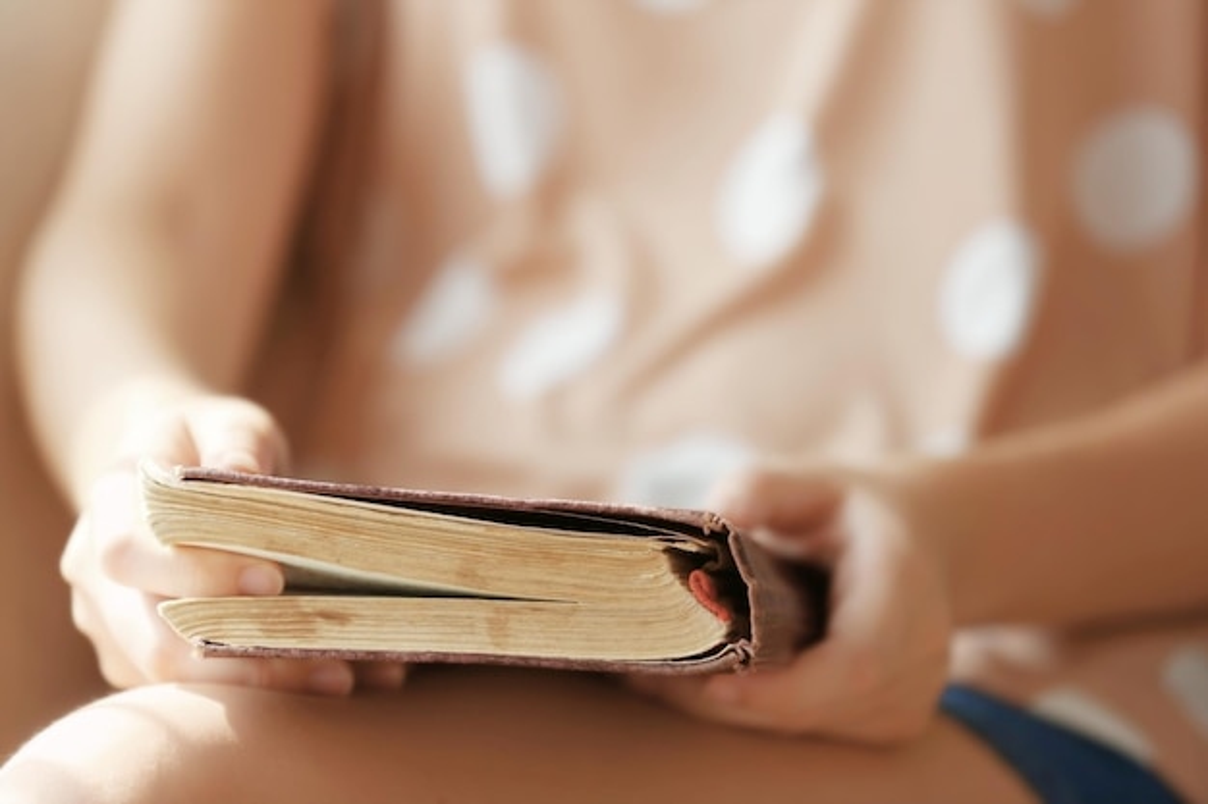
- Work out how far the open book at [483, 575] is from the camera's viewpoint. Measure in mm. Roughly is fine. Leave out the unit.
= 490
